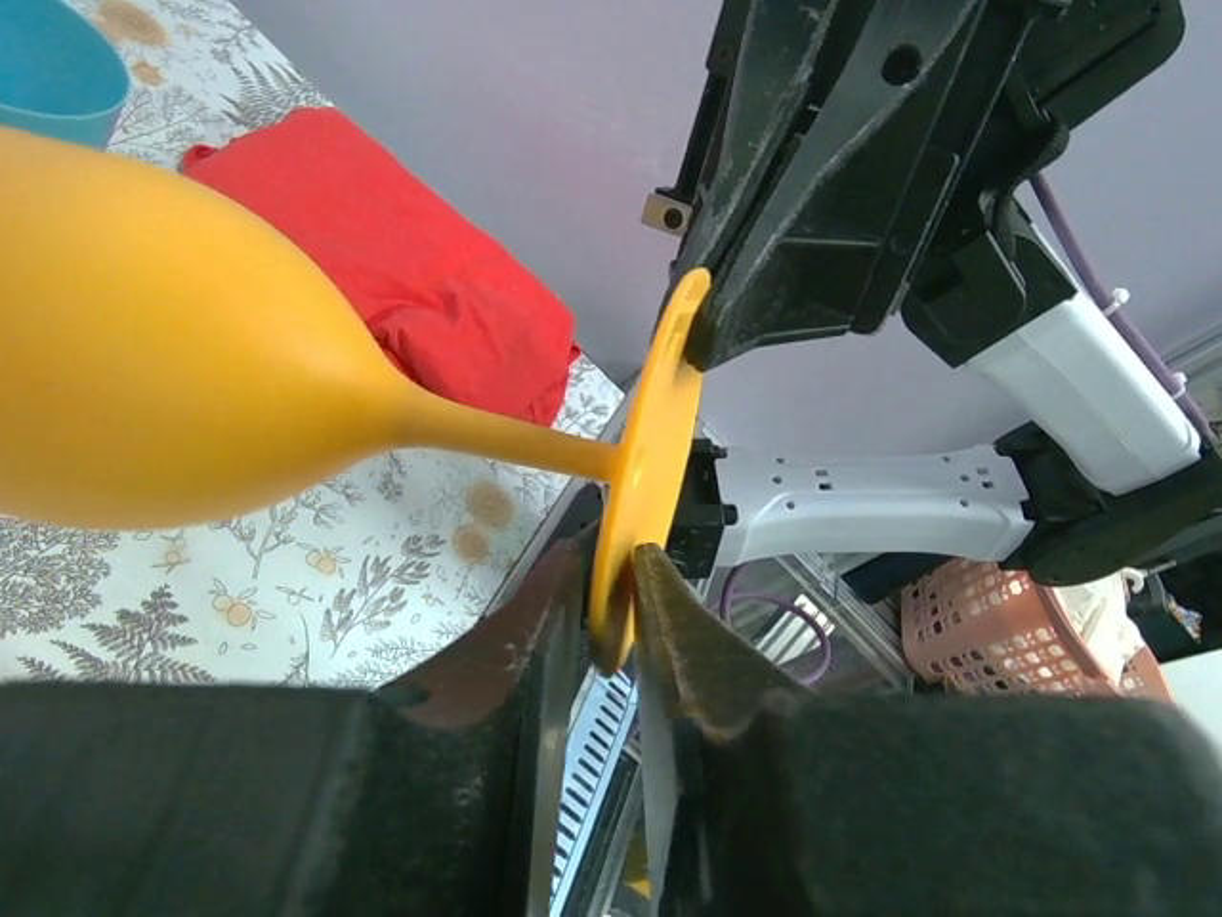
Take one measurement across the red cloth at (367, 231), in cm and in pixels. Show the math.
True span ≈ 30.6 cm
Opposite edges: (257, 132), (560, 406)
Apparent span = √((560 - 257)² + (406 - 132)²) = 409 px
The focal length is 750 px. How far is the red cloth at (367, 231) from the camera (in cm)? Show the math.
Depth = focal length · true span / apparent span = 750 · 30.6 / 409 = 56.1 cm
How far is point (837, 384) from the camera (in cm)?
74.1
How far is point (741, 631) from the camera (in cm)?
65.9
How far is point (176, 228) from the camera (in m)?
0.121
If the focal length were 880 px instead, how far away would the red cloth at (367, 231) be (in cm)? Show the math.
Depth = focal length · true span / apparent span = 880 · 30.6 / 409 = 65.8 cm
